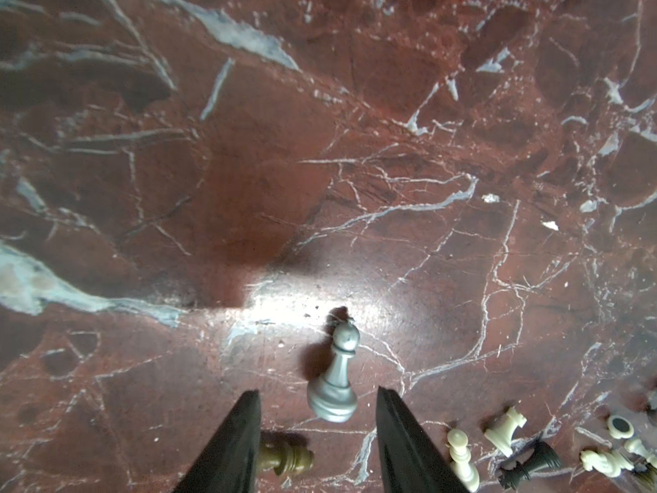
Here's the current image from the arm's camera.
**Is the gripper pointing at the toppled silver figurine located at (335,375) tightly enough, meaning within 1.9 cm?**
no

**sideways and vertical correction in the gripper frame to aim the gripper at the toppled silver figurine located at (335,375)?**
right: 0.9 cm, down: 3.3 cm

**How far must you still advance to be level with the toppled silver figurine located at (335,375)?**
3.7 cm

